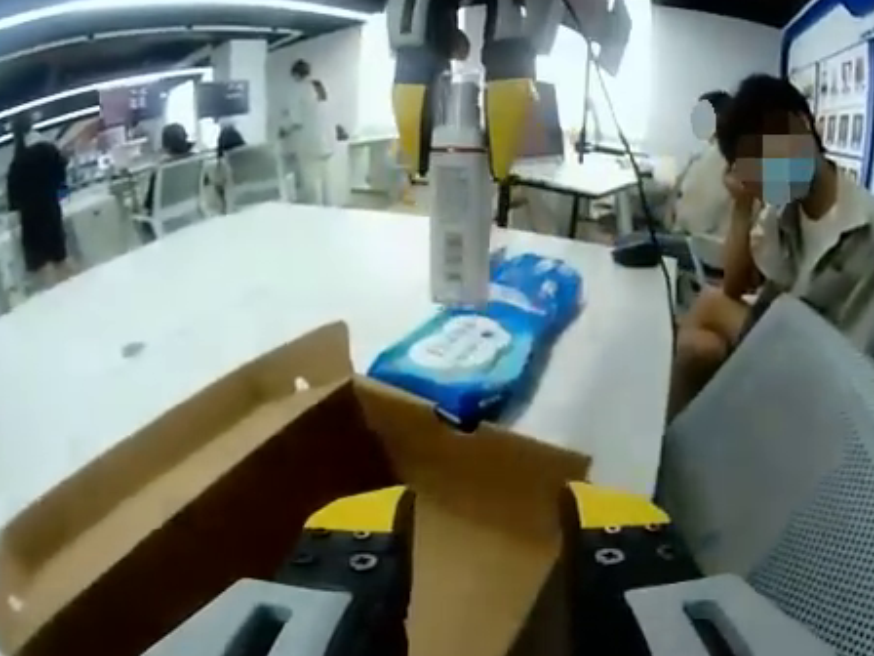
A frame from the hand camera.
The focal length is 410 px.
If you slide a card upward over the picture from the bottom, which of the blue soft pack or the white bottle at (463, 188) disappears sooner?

the blue soft pack

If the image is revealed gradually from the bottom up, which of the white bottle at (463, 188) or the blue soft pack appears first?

the blue soft pack

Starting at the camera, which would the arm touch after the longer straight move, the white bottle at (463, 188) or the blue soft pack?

the blue soft pack

